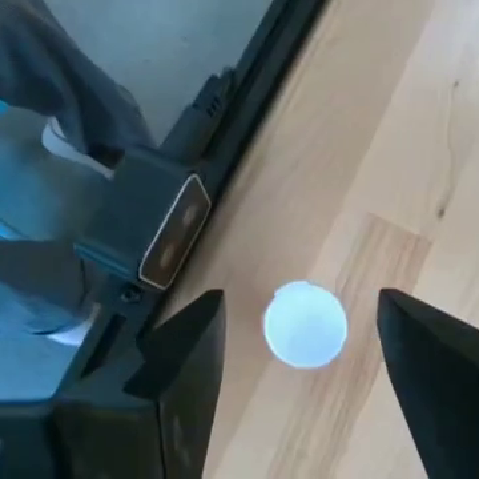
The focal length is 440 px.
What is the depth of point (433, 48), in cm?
22.9
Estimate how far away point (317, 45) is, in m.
0.23
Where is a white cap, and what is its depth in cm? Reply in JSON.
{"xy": [306, 327], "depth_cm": 13.9}
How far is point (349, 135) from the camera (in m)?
0.22
